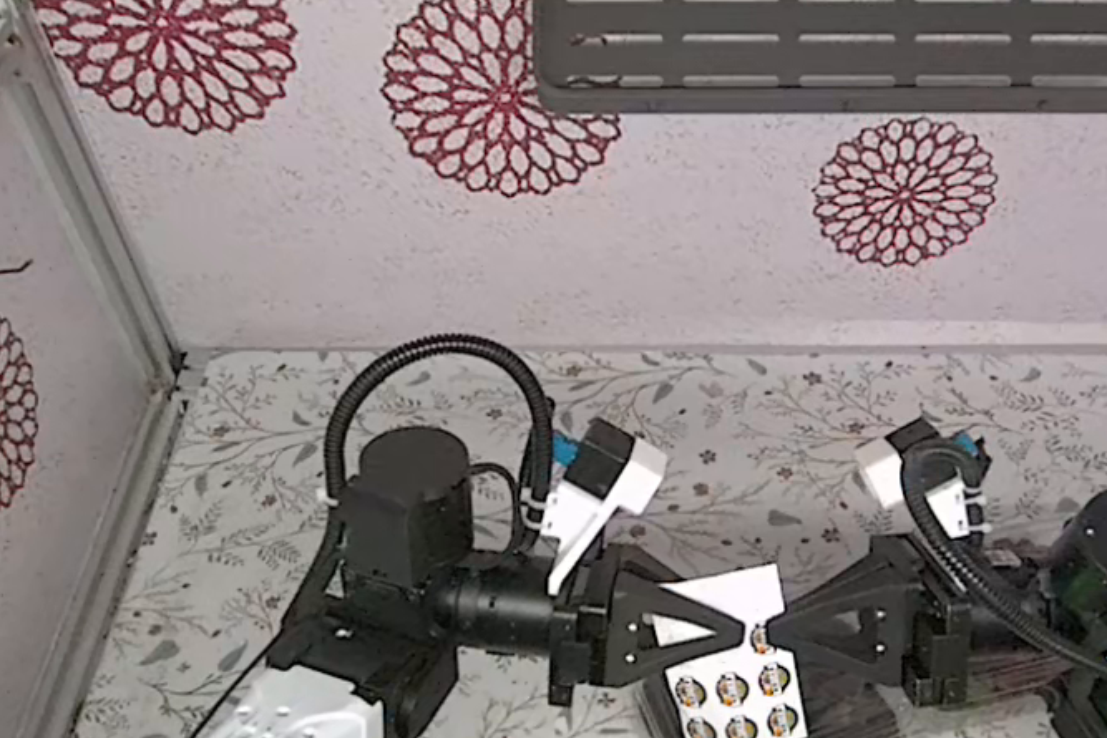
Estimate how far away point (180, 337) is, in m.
1.271
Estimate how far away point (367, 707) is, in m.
0.591
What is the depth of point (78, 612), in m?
1.104
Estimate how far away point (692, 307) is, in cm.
124.6
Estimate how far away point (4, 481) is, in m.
1.011
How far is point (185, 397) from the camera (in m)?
1.235
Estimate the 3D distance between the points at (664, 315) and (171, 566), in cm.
52.0
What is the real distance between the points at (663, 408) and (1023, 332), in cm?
38.6
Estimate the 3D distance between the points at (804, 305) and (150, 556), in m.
0.659
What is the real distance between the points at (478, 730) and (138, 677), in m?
0.286
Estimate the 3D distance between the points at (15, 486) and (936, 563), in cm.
78.1
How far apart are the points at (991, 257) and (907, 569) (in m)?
0.616
